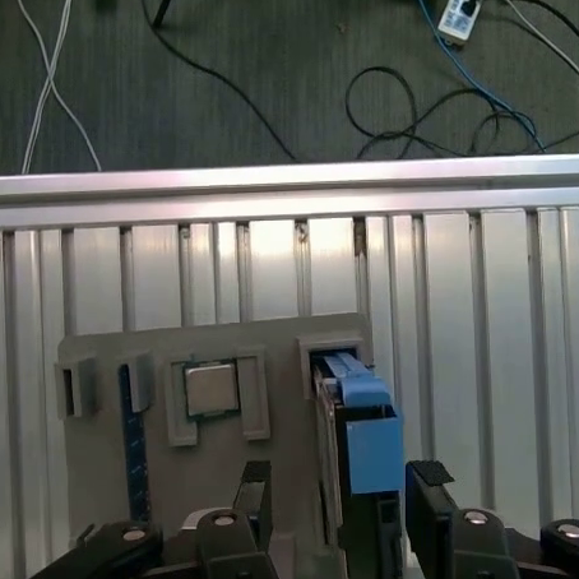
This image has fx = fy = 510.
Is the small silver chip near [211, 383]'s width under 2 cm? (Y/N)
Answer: N
